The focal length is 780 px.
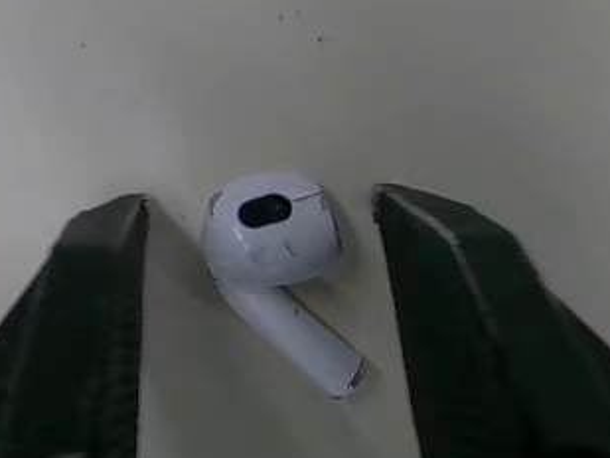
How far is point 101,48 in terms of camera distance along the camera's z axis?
3.97 inches

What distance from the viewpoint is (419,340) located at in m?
0.084

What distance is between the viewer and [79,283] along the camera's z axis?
73 mm

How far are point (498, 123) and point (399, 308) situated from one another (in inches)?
1.33

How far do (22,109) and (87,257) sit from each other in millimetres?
36

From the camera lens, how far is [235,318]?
0.105 metres

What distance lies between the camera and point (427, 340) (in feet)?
0.272

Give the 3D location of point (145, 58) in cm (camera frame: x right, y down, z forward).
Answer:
(-2.2, -2.3, 10.2)

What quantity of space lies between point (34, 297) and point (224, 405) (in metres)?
0.039

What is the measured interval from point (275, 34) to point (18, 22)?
0.035 m

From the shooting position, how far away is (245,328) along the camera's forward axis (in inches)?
4.12

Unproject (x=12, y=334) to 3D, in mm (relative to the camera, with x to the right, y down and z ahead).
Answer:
(-27, 10, 69)

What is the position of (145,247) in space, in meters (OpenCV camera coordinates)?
(-0.019, 0.002, 0.093)

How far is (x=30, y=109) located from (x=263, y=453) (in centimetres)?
5.5

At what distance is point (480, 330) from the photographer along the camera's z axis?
0.234 feet

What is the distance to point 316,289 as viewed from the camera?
10.5cm

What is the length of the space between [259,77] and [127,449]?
5.2cm

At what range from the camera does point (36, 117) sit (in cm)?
10.1
